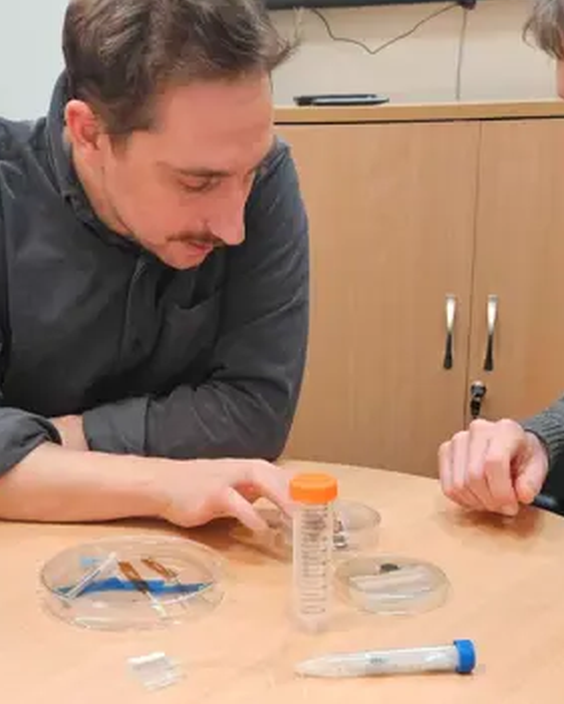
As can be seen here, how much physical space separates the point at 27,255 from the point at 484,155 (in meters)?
1.34

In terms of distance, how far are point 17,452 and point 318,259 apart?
139 cm

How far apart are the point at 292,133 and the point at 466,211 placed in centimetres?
41

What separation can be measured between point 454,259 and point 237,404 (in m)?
1.20

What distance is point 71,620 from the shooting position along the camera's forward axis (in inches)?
35.9

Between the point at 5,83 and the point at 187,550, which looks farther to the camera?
the point at 5,83

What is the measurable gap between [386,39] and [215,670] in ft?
7.00

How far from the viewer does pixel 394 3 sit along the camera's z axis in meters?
2.60

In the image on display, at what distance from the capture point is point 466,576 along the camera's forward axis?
39.5 inches

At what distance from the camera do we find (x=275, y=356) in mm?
1363

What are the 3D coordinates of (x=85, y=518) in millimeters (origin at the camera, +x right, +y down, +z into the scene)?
(-207, 175, 1131)

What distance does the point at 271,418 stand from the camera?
135cm

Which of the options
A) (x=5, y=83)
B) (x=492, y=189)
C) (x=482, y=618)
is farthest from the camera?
(x=5, y=83)

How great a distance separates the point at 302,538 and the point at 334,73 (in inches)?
79.7

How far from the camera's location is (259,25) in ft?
3.86

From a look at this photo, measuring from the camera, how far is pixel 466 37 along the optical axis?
2681 millimetres

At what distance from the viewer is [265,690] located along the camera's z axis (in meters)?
0.80

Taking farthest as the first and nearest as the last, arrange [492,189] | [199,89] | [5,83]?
[5,83] → [492,189] → [199,89]

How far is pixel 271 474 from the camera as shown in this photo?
43.2 inches

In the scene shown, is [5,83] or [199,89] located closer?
[199,89]

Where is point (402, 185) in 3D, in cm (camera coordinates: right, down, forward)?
(26, -35, 240)

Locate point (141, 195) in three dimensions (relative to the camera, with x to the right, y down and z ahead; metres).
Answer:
(-0.15, -0.17, 1.21)

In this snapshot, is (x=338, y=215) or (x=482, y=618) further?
(x=338, y=215)
